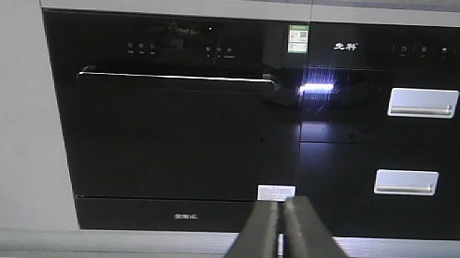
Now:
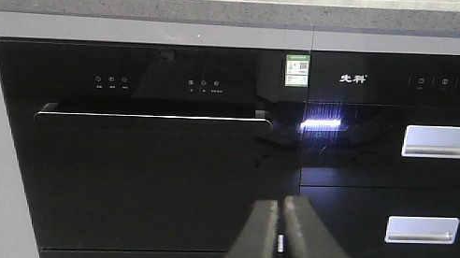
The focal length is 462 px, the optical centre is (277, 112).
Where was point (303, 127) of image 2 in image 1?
[302, 90]
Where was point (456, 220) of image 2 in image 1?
[436, 173]
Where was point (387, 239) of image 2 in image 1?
[376, 191]
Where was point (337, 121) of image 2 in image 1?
[331, 85]
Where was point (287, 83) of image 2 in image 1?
[289, 50]
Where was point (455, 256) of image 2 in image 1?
[436, 207]
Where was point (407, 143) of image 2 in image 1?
[392, 104]
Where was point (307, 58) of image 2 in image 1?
[306, 28]
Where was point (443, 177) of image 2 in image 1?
[424, 134]
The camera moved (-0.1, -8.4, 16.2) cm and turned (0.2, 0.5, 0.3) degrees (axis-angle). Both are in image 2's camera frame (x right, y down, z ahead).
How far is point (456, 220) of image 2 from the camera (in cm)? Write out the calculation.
In image 1: (436, 173)
Lens distortion: small
With the camera's turn undone = (436, 173) rotated by (-0.2, -0.5, -0.3) degrees = (432, 174)
Shift in y = 174 - 220 = -46 px
Pixels from centre = 174 - 112 = 62 px
Depth = (focal length * move down - pixels from centre * move ahead) / shift = (462 * (-8.4) - 62 * 16.2) / (-46) = (-3880.8 - 1004.4) / (-46) = -4885.2 / (-46) = 106.2 cm
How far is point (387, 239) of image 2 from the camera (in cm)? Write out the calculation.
In image 1: (376, 191)
Lens distortion: small
With the camera's turn undone = (376, 191) rotated by (-0.2, -0.5, -0.3) degrees = (372, 192)
Shift in y = 192 - 239 = -47 px
Pixels from centre = 192 - 112 = 80 px
Depth = (focal length * move down - pixels from centre * move ahead) / shift = (462 * (-8.4) - 80 * 16.2) / (-47) = (-3880.8 - 1296) / (-47) = -5176.8 / (-47) = 110.1 cm
